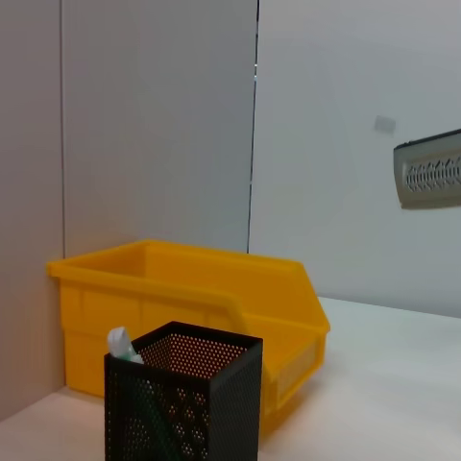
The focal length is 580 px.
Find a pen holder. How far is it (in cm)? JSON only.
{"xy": [186, 405], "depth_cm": 33.0}
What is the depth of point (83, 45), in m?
0.524
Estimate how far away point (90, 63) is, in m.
0.534
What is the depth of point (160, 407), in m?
0.337
